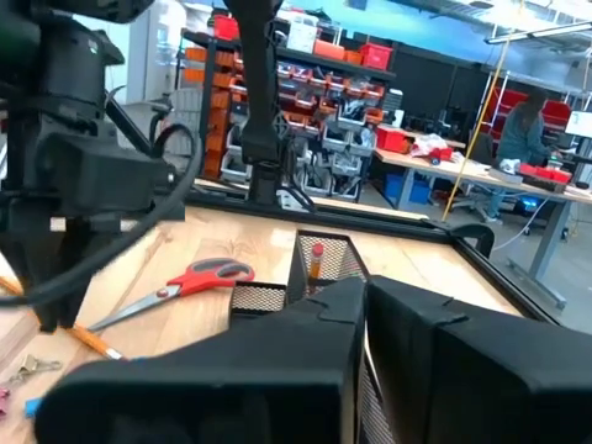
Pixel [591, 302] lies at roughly 257.0 cm from the camera.
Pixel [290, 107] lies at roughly 224.0 cm from the camera.
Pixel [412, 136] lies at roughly 252.6 cm from the camera.
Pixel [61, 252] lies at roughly 28.3 cm from the camera.
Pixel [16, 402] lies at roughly 27.2 cm from the camera.
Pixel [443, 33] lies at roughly 424.5 cm from the camera.
